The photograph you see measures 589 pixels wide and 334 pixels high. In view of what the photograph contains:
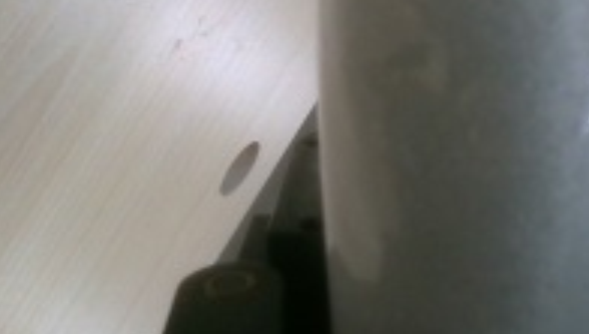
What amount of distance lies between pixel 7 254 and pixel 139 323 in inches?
9.18

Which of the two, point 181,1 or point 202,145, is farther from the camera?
point 202,145

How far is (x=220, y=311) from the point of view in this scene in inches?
2.92

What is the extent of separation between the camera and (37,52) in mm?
246

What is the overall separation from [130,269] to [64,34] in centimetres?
23.0

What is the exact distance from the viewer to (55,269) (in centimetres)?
35.5

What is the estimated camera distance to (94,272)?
40.1 cm

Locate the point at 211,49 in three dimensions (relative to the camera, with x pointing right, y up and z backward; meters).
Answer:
(-0.043, 0.064, -0.362)

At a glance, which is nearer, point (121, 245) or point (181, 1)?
point (181, 1)

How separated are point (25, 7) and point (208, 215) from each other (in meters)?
0.311

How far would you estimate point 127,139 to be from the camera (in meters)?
0.340

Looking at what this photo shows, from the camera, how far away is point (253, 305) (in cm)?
7.5

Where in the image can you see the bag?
(524,121)

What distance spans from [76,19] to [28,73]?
26 mm

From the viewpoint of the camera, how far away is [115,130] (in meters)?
0.325

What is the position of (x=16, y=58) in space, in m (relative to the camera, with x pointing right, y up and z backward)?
(-0.095, 0.038, -0.238)

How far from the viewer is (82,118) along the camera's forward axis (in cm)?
29.4

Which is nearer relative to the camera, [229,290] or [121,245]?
[229,290]
